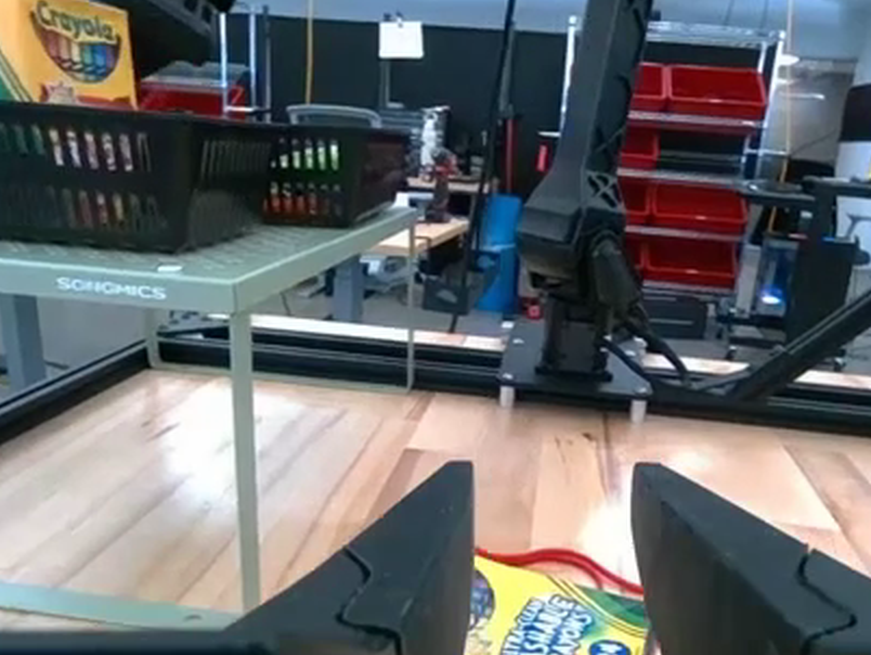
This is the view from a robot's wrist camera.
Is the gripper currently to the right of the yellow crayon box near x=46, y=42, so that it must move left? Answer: Yes.
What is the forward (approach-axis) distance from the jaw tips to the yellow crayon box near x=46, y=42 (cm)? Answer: 21.6 cm.
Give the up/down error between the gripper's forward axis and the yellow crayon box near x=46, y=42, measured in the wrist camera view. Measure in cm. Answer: 8.7 cm up.
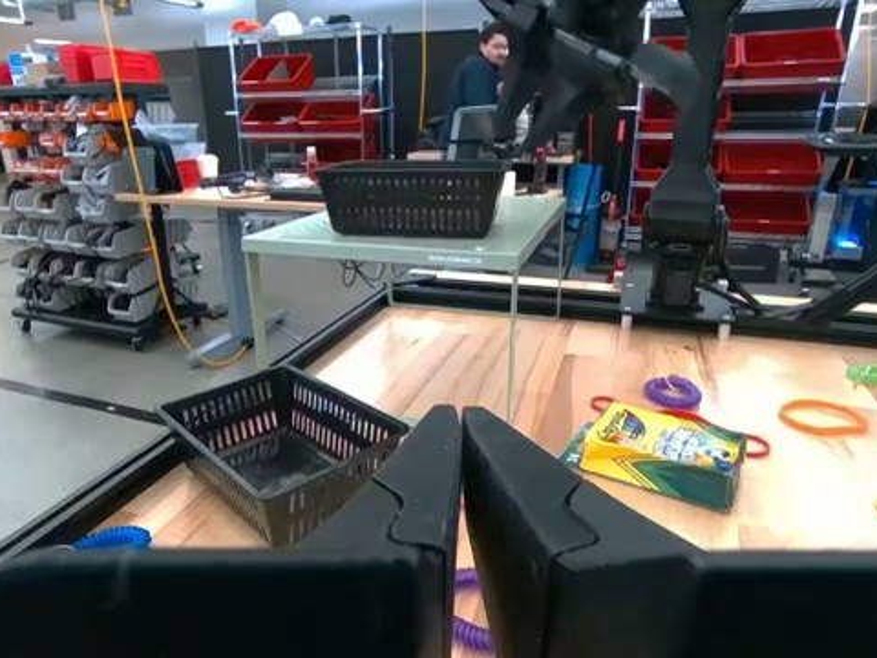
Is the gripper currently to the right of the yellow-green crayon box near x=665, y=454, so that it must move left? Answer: No.
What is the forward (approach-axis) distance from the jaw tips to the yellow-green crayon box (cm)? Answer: 25.7 cm.
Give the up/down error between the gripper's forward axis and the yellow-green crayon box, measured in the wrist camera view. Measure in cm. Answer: 16.0 cm down.
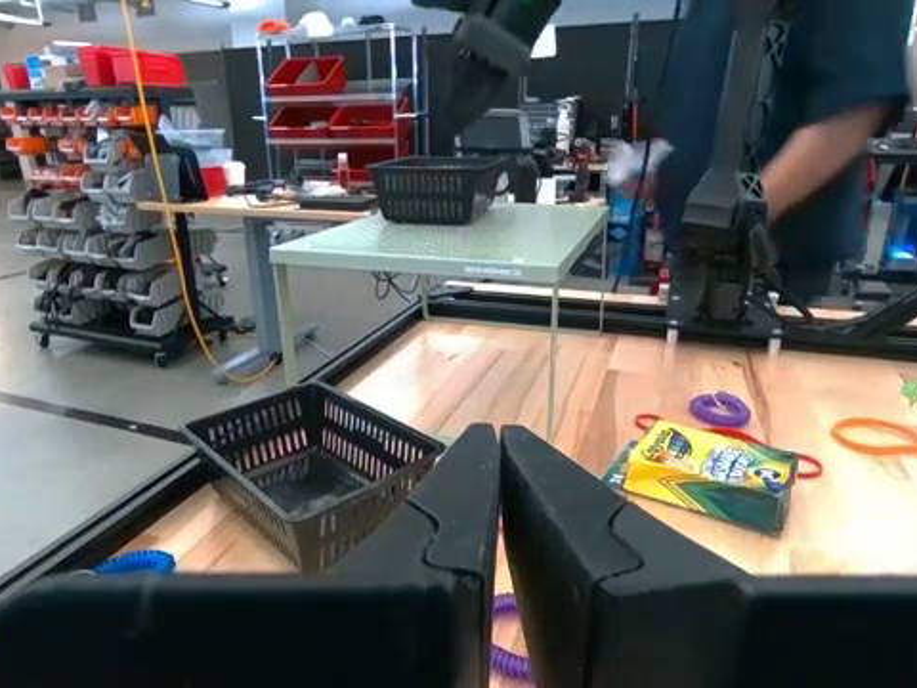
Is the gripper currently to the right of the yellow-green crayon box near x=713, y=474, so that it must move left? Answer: No.
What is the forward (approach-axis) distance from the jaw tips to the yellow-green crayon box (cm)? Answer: 25.7 cm.
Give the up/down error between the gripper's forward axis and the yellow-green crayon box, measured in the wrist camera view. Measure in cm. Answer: 16.0 cm down.
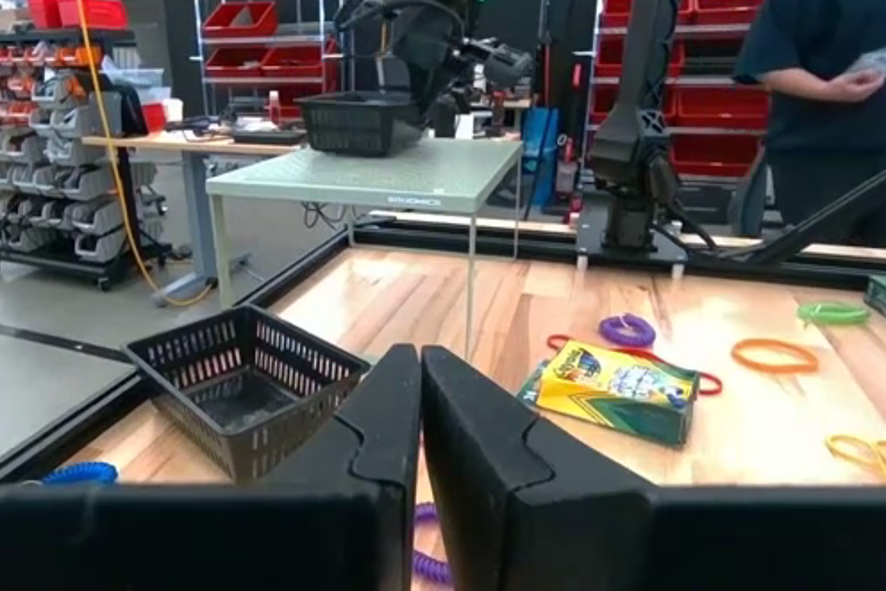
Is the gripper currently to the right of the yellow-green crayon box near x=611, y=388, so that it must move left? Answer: No.
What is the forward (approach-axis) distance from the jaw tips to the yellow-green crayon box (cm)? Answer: 26.2 cm.
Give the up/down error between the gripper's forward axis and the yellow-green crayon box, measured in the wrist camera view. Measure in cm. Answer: 16.0 cm down.
